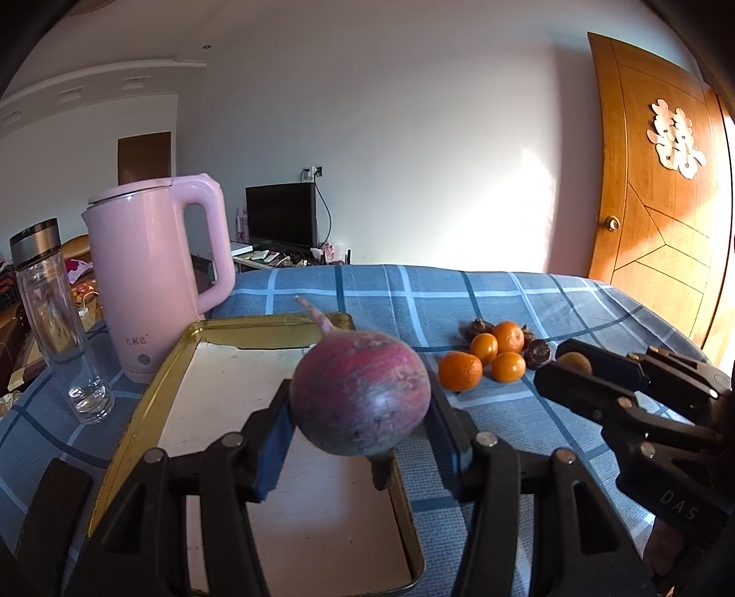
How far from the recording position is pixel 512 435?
0.215 meters

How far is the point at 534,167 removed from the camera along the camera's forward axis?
38.55 inches

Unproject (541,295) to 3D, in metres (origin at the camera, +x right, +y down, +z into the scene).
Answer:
(0.327, -0.033, 0.427)

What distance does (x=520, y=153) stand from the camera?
3.253 ft

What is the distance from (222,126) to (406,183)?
87.43 inches

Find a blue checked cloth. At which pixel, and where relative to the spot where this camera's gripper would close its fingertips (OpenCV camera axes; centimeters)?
(505, 294), offset (24.7, -6.8, 29.8)

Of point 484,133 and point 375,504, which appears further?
point 484,133

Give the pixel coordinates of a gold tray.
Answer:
[138, 404]

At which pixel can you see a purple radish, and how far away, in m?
(360, 395), 0.080 m

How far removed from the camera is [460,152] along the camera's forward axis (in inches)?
46.00

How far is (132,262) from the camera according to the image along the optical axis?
21.8 centimetres

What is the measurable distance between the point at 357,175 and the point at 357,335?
5.562ft

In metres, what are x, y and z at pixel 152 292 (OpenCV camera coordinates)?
(-0.223, -0.023, 0.243)

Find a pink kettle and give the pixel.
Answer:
(156, 275)

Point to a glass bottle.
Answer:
(55, 322)

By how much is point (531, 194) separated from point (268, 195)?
1.691 m

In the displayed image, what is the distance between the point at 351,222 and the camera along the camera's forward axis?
172.1cm

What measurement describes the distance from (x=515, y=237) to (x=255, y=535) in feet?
4.683

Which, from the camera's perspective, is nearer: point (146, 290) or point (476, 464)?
point (476, 464)

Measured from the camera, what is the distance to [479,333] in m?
0.350

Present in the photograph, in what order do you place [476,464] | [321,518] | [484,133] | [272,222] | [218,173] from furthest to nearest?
1. [218,173]
2. [272,222]
3. [484,133]
4. [321,518]
5. [476,464]

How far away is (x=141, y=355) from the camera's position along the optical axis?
9.76 inches
